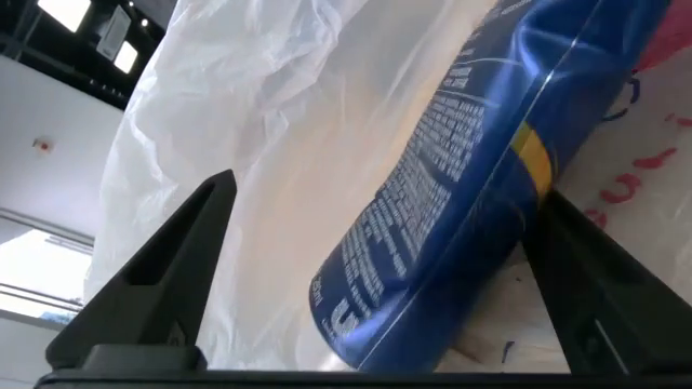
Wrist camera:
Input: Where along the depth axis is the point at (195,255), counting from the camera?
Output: The point at (195,255) sits about 8.7 cm away.
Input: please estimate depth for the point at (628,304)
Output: 6.8 cm, roughly.
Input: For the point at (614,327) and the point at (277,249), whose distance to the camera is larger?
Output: The point at (277,249) is further.
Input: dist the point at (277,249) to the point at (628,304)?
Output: Estimated: 15.2 cm.
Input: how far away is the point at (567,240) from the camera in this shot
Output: The point at (567,240) sits about 8.4 cm away.
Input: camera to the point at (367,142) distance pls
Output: The camera is 18.5 cm from the point at (367,142).
